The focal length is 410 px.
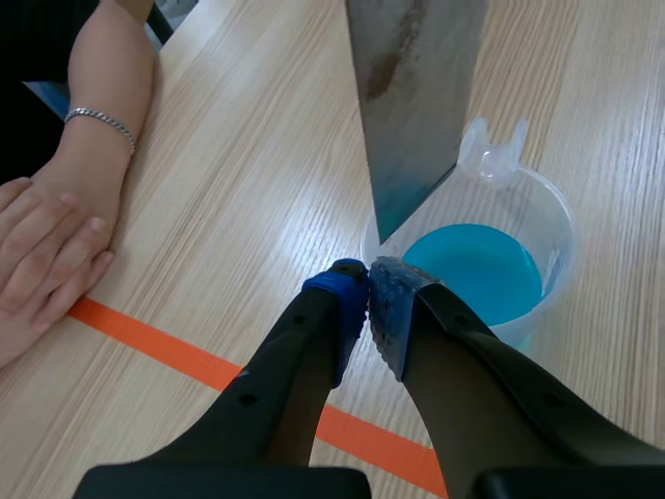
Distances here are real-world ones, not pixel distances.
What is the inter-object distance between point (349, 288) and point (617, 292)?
20.2 centimetres

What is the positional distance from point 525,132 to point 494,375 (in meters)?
0.27

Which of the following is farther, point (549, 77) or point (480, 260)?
point (549, 77)

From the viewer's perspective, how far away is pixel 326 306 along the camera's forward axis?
0.308ft

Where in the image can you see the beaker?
[556,222]

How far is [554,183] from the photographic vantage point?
0.897 ft

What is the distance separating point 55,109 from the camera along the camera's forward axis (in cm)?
52.2

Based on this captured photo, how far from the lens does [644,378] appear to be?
208 mm

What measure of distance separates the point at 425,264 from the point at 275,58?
0.31 meters

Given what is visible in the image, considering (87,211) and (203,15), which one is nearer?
(87,211)

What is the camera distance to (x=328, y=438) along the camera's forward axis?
240 mm

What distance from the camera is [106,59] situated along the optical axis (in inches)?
17.27

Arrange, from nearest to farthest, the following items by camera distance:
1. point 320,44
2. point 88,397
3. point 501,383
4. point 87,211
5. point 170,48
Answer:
point 501,383
point 88,397
point 87,211
point 320,44
point 170,48

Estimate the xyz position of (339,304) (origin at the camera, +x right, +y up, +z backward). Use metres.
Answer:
(0.001, -0.011, -0.099)

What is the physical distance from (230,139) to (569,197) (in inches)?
11.62

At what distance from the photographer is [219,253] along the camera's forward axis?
331 mm

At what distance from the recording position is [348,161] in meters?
0.34

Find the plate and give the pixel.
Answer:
(416, 94)

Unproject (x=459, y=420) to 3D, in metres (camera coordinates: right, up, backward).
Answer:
(0.025, -0.033, -0.082)
